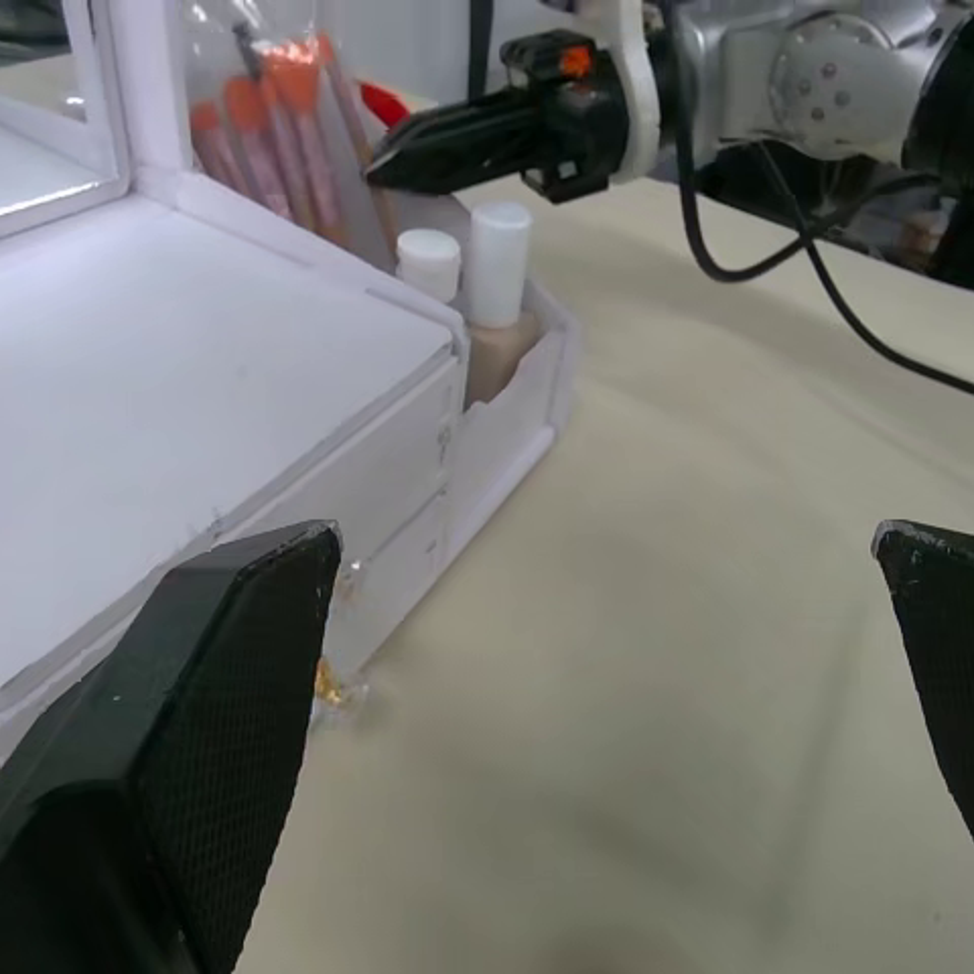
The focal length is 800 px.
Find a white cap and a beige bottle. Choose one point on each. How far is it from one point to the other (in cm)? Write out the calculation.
White cap: at (502, 224), depth ≈ 30.5 cm
Beige bottle: at (506, 333), depth ≈ 33.0 cm
Gap across the image ≈ 3.7 cm
Depth gap = 33.0 − 30.5 = 2.5 cm
Distance = √(gap across the image² + depth gap²) = √(3.7² + 2.5²) = 4.5 cm
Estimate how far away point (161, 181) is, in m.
0.265
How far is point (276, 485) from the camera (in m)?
0.185
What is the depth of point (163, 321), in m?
0.225
